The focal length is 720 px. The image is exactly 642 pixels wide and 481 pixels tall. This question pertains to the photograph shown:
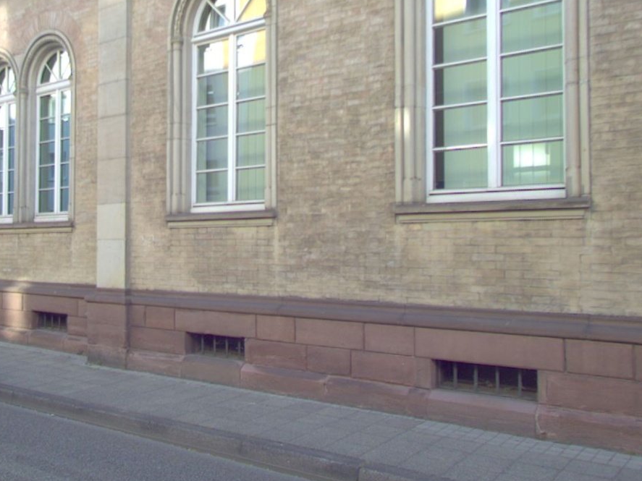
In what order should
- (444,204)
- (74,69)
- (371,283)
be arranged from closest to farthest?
(444,204) → (371,283) → (74,69)

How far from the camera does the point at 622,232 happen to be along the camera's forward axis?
5.87m

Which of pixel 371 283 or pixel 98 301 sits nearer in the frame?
pixel 371 283

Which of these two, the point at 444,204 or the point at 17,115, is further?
the point at 17,115

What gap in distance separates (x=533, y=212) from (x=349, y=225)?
5.32 ft

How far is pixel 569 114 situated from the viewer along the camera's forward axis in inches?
253

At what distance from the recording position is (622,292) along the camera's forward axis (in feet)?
19.1

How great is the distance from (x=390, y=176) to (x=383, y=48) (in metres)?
1.14

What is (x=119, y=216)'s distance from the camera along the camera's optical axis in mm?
8558

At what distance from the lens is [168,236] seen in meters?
8.22

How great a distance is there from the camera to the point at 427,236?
21.7ft

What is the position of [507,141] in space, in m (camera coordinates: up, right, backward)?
(0.81, 1.51, -6.53)

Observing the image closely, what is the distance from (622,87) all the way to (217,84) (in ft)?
14.9

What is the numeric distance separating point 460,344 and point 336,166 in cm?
196

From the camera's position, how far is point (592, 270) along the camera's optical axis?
598cm

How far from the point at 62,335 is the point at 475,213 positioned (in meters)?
5.96

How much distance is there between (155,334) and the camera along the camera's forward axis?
8.21 m

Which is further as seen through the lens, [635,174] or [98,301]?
[98,301]

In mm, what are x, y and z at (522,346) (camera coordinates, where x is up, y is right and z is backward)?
(-801, 1523, -6131)

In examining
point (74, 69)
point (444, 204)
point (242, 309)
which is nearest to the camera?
point (444, 204)

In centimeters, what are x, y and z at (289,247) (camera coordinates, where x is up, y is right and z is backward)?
(-7, -33, -735)

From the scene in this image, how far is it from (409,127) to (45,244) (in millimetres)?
5801

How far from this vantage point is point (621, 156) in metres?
5.87
